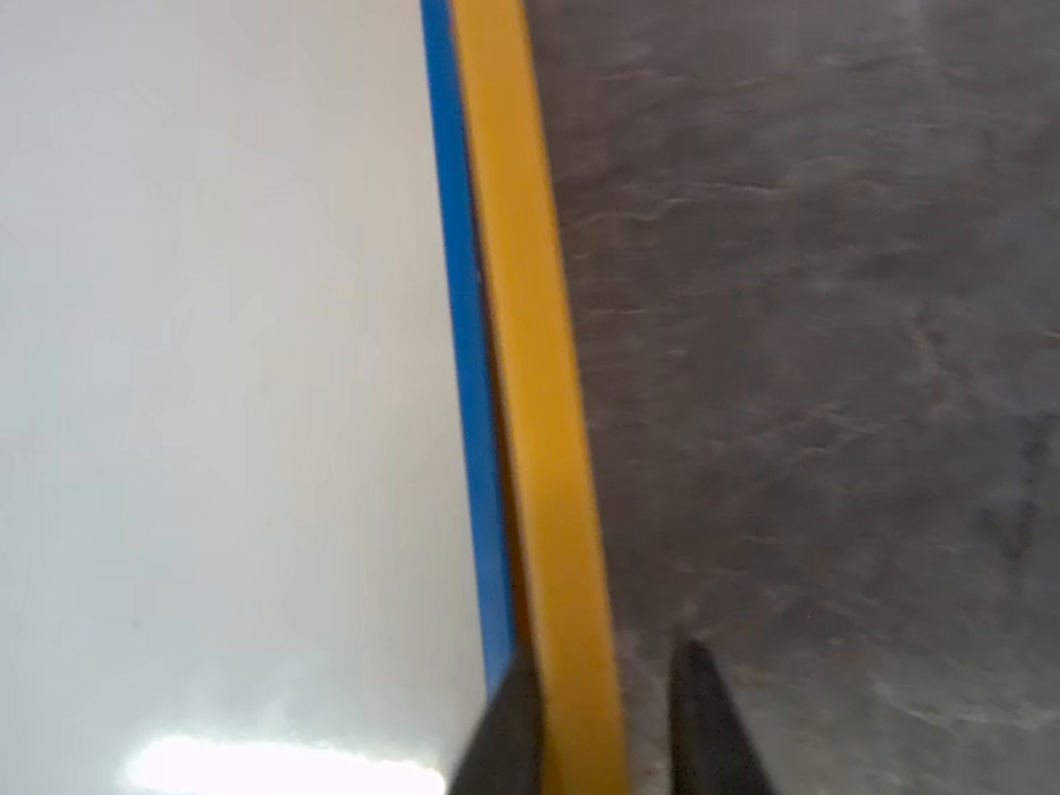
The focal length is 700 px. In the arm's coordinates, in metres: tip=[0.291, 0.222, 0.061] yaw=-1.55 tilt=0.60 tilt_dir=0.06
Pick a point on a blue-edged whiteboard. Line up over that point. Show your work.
Blue-edged whiteboard: at (27, 275)
Going straight down, the gripper lands at: (603, 695)
Offset right in the picture ≈ -0.121 m
Offset up in the picture ≈ 0.060 m
Picture right, in the arm's axes = (cos(yaw), sin(yaw)) = (cos(-1.55), sin(-1.55)) = (0.021, -1.000)
Picture up, in the arm's axes = (-sin(yaw), cos(yaw)) = (1.000, 0.021)
Move = offset right * picture right + offset up * picture up = -0.121 * (0.021, -1.000) + 0.060 * (1.000, 0.021) = (0.057, 0.122) m
Goal = tip + move = (0.291, 0.222) + (0.057, 0.122) = (0.348, 0.344) m
Length of the move = sqrt(0.057^2 + 0.122^2) = 0.135 m
Already lined up (within 0.02 m)? 0.135 >= 0.02, so no
